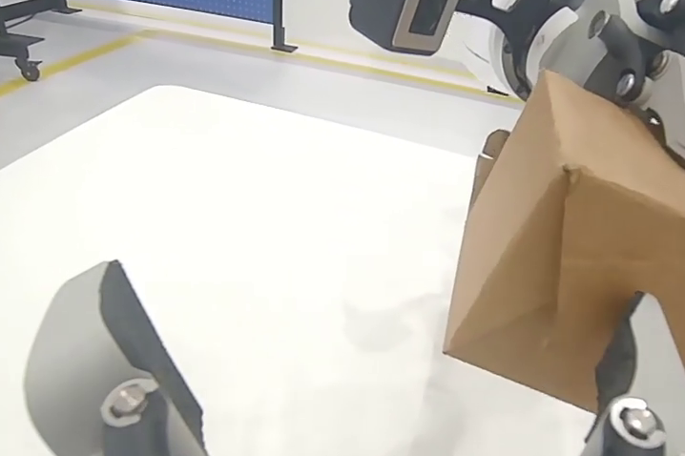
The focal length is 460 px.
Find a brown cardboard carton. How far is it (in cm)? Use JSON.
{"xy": [583, 215], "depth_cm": 11.4}
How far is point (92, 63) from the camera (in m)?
2.29
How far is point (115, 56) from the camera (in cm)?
241.2
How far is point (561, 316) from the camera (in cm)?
13.4
